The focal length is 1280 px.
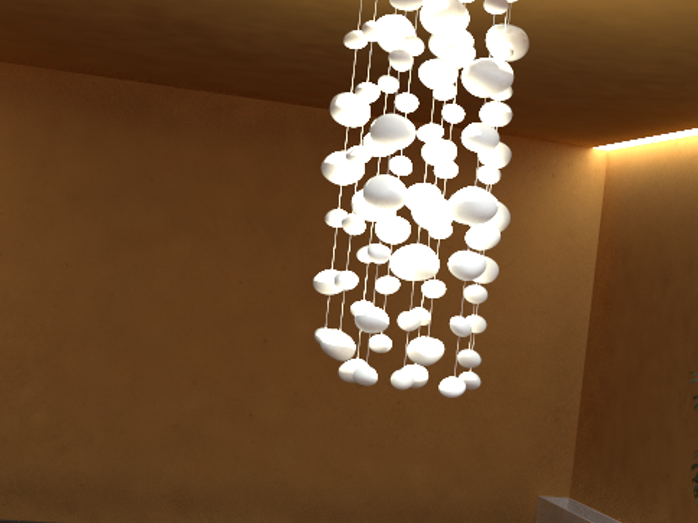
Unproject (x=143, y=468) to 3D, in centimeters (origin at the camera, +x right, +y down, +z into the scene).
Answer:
(-140, 141, 871)

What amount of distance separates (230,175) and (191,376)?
4.63ft

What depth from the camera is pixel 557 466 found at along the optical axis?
940 cm

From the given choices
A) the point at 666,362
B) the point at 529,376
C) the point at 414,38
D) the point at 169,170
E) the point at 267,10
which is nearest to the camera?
the point at 414,38

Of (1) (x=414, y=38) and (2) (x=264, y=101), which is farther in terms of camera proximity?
(2) (x=264, y=101)

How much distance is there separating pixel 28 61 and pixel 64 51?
688mm

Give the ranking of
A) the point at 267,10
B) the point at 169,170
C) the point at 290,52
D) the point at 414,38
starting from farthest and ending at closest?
the point at 169,170 > the point at 290,52 > the point at 267,10 > the point at 414,38

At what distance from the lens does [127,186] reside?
866 cm

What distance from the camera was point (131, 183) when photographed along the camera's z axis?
28.5ft

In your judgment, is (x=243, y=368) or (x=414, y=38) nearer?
(x=414, y=38)

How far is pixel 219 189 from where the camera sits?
28.9ft

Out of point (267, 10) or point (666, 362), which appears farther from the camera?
point (666, 362)

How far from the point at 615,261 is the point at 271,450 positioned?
279 cm

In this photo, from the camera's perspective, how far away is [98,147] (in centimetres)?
862

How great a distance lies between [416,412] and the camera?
9.14 m

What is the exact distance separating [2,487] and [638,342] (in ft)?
14.3

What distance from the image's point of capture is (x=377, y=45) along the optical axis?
638 cm

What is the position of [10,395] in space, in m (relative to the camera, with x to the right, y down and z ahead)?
(-2.24, 0.89, 8.50)

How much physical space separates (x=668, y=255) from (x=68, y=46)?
4003 millimetres

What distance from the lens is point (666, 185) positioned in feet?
27.8

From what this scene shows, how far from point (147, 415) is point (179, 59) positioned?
8.35 feet

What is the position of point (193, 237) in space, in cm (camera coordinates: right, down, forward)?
(-106, -17, 877)

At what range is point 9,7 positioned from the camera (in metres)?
6.51
